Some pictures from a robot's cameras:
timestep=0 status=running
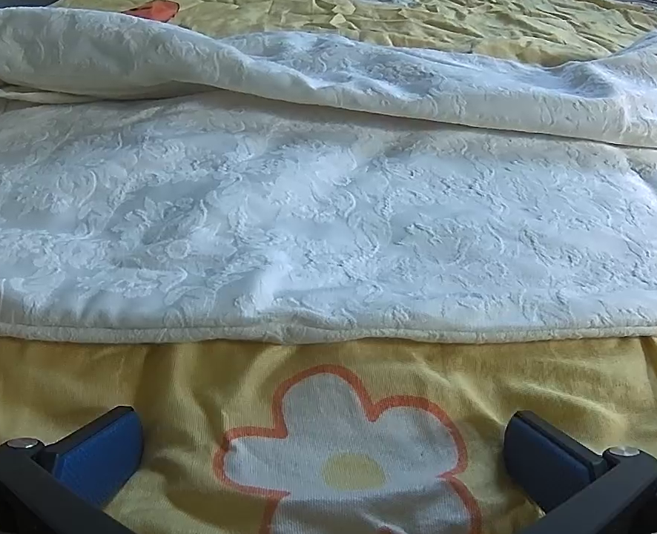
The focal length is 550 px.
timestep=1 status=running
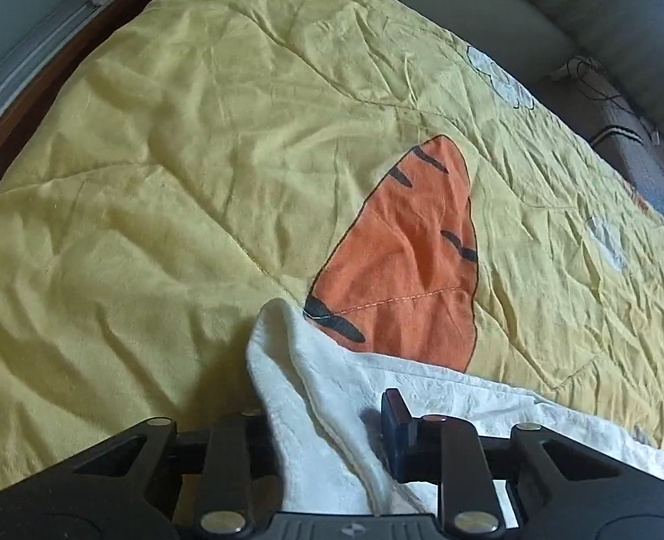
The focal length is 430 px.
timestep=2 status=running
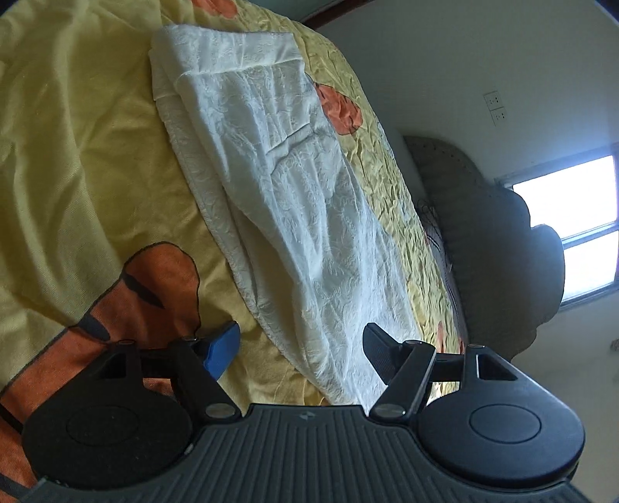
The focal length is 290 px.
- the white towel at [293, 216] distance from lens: 212 mm
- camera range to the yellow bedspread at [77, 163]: 83 mm
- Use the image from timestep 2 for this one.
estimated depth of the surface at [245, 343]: 154 mm
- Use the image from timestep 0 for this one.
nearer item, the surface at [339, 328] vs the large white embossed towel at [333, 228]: The surface at [339, 328]
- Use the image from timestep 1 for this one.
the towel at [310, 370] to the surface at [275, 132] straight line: 126 mm
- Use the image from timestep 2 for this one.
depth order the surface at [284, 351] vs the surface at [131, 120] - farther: The surface at [284, 351]
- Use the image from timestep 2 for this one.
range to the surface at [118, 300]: 95 mm
